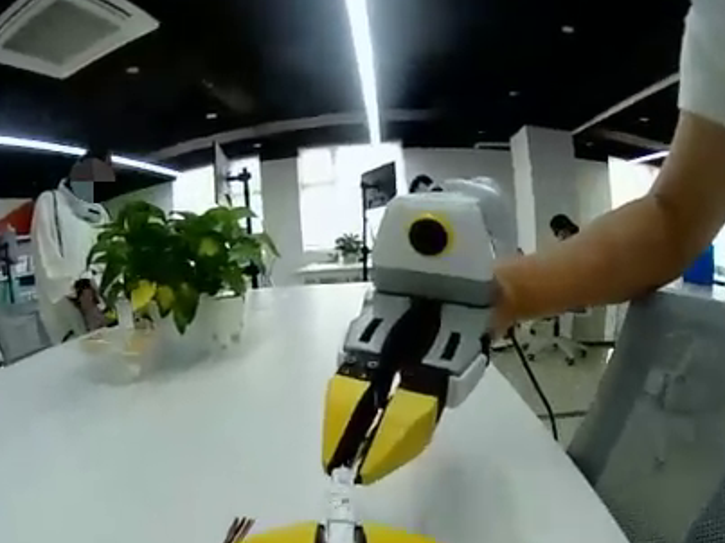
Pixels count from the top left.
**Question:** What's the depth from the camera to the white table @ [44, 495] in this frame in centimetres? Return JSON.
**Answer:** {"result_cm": 21.4}

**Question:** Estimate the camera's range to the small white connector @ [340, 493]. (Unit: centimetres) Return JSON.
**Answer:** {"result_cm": 12.3}

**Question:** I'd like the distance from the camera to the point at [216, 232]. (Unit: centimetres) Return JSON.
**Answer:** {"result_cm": 64.5}

